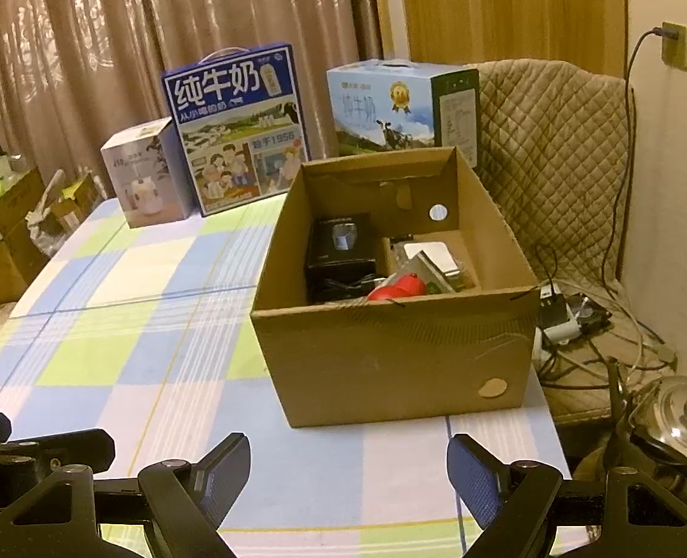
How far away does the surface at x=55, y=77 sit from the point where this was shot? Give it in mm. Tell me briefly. The z-distance from the camera to the surface at x=55, y=77 is 1529 mm.
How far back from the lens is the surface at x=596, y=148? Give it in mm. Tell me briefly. The distance between the lens and the surface at x=596, y=148 is 848 mm.
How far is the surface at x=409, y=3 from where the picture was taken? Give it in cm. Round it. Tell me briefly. Seen from the camera, the surface at x=409, y=3 lies at a depth of 77 cm.
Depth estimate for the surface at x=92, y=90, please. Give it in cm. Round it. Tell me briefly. The surface at x=92, y=90 sits 159 cm from the camera.
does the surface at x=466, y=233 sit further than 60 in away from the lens No
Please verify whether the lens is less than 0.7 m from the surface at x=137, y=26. No
